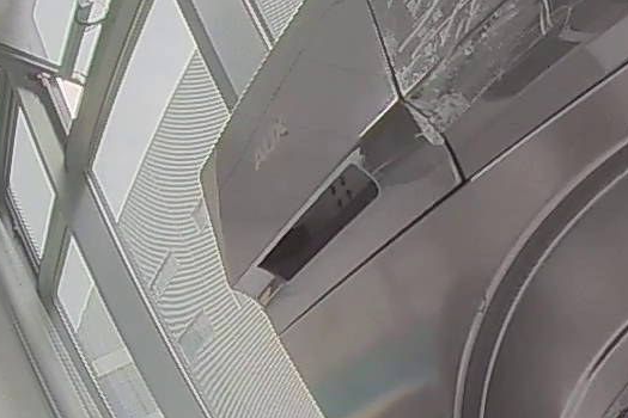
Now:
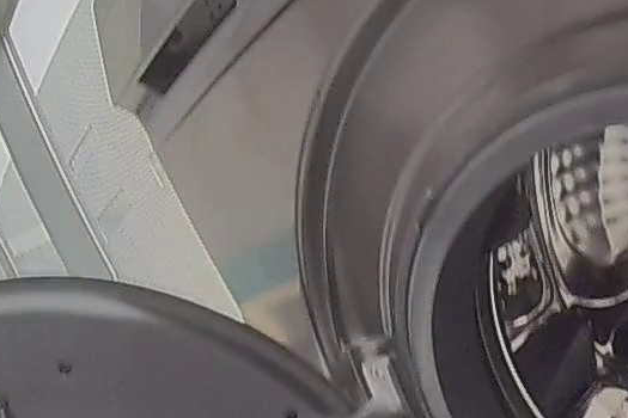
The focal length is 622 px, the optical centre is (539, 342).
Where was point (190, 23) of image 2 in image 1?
[323, 207]
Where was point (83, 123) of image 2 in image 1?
[162, 250]
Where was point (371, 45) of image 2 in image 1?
[545, 245]
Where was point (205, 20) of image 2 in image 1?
[340, 205]
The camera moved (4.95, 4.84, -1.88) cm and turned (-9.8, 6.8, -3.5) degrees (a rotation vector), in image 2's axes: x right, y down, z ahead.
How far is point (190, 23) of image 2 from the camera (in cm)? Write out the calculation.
Same point in image 1: (323, 207)
Lens distortion: too large to triangulate
Estimated depth ≈ 27.7 cm
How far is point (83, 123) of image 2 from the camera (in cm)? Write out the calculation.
Same point in image 1: (162, 250)
Lens distortion: too large to triangulate
Estimated depth ≈ 185.2 cm
